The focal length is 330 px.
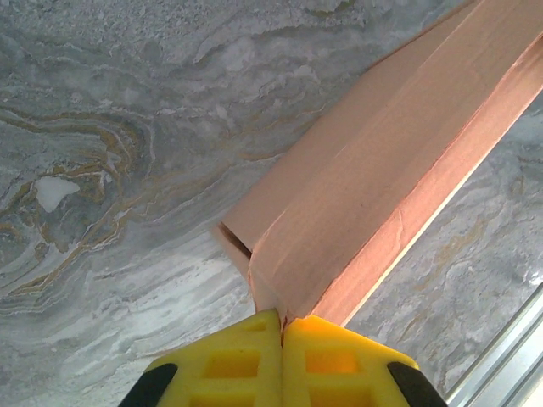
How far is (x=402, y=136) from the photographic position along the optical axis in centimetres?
11.1

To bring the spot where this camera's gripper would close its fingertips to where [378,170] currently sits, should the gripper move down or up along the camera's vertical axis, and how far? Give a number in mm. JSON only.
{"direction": "up", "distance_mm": 46}

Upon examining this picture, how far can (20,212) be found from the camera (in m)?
0.180

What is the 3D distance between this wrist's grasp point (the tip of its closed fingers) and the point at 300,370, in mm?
32

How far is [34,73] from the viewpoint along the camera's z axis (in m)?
0.179

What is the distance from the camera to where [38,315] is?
7.25 inches

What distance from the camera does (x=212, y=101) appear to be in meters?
0.203

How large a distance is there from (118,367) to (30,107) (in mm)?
156

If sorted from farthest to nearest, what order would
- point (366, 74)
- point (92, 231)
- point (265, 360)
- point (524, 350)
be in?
point (524, 350)
point (366, 74)
point (92, 231)
point (265, 360)

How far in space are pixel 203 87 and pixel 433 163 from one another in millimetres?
150

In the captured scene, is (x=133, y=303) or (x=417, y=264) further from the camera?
(x=417, y=264)

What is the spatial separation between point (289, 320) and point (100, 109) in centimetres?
17.0

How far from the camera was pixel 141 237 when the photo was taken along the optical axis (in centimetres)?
19.6

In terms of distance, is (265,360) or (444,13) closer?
(265,360)

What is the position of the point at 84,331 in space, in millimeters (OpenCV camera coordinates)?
(-110, 74, 190)

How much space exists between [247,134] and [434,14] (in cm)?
16.5

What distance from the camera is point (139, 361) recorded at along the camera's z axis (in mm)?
198

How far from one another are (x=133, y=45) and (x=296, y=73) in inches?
3.89

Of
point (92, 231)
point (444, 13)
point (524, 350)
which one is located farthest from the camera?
point (524, 350)

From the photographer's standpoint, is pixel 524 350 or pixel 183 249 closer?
pixel 183 249

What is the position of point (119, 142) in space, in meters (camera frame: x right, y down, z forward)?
(-0.090, -0.035, 0.191)

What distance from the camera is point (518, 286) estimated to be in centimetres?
26.7

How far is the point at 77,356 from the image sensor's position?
19.0 cm

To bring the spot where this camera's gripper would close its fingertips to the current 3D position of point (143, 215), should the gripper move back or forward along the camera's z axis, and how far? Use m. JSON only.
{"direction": "forward", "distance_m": 0.103}

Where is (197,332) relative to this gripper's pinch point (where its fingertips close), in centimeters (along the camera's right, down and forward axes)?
(-5.0, 4.5, 11.3)

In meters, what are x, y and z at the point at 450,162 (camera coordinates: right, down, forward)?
(0.053, -0.013, 0.100)
